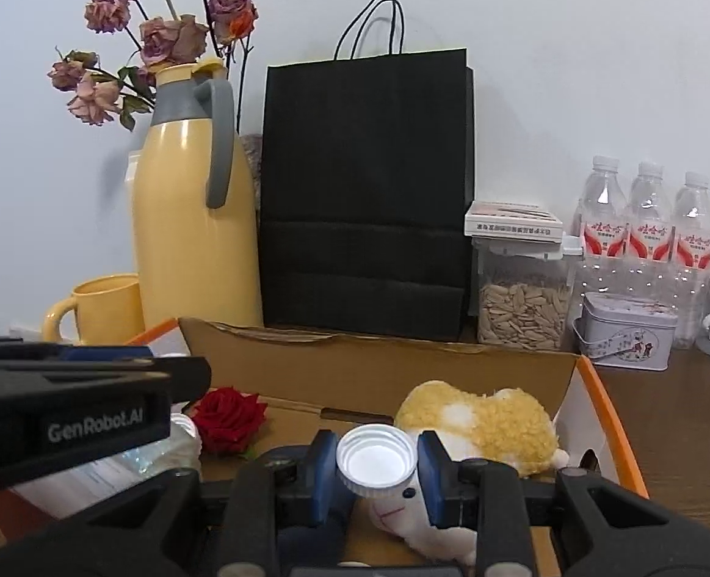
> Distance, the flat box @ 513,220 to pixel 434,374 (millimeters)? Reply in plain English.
In the real scene, the flat box @ 513,220 and pixel 434,374 are separated by 189 mm, point to point.
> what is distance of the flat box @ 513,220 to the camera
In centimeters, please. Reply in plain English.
The z-distance from the camera to the flat box @ 513,220 is 41.7 cm.
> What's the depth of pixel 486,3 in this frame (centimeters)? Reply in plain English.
Pixel 486,3 has a depth from the camera of 49.8 cm.
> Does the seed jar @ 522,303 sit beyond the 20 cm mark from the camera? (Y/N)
Y
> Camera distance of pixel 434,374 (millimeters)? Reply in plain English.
The depth of pixel 434,374 is 316 mm.
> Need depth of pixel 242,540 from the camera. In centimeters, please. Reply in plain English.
Seen from the camera, pixel 242,540 lies at a depth of 6.2 cm.
